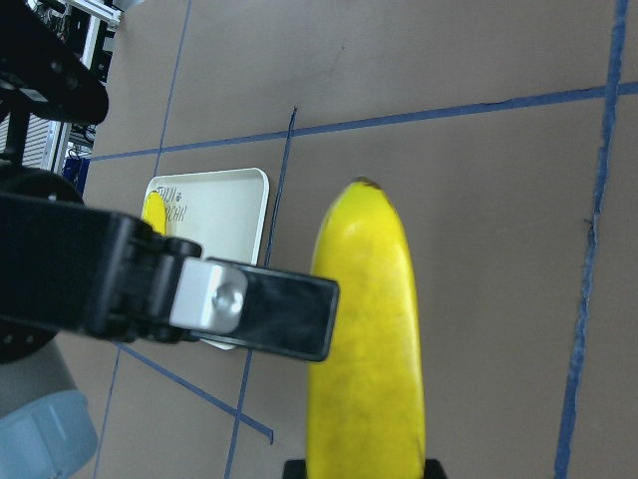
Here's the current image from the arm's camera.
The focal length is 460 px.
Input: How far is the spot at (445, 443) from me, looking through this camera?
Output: Looks like 16.7 inches.
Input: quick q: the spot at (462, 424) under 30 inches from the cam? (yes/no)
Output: yes
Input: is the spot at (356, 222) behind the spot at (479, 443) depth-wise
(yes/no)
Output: no
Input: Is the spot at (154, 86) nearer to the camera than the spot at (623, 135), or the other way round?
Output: the spot at (623, 135)
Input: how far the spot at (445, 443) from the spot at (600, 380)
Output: Estimated: 5.8 inches.
